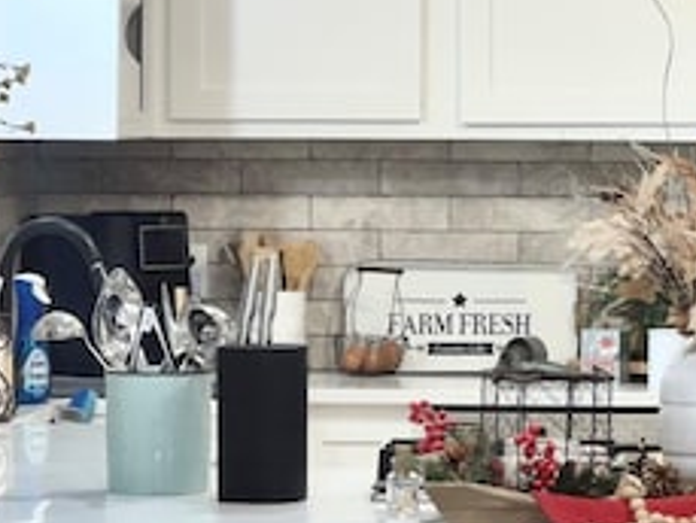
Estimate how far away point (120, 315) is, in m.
3.824
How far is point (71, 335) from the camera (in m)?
4.566
